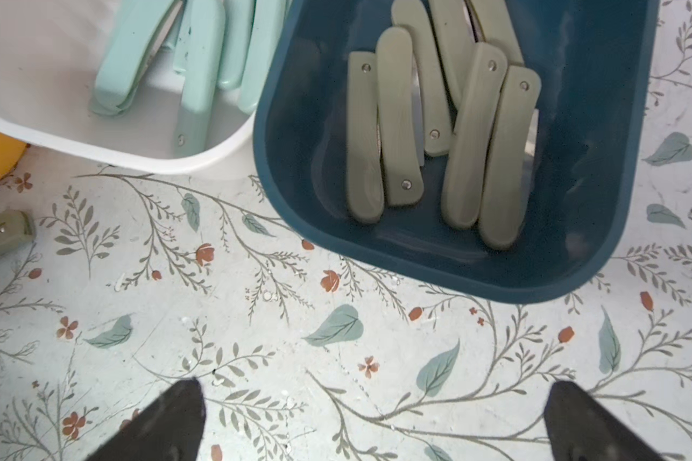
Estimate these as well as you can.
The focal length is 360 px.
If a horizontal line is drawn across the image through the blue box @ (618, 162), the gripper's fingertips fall below it.
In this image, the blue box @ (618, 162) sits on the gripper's right.
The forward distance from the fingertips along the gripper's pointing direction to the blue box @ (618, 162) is 3 inches.
